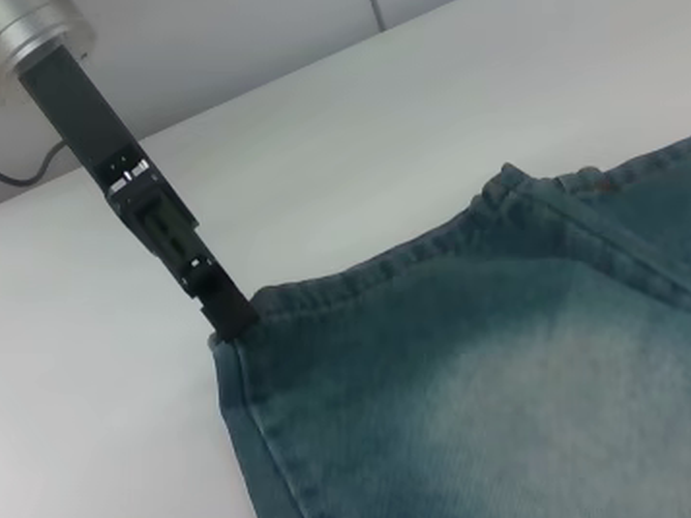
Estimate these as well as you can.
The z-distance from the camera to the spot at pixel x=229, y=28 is 82 centimeters.
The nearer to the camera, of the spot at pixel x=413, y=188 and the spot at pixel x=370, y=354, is the spot at pixel x=370, y=354.
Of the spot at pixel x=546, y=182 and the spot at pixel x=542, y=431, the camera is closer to the spot at pixel x=542, y=431.
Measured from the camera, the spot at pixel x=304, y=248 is 61 centimeters away.
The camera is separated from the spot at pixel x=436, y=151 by 65 centimeters.
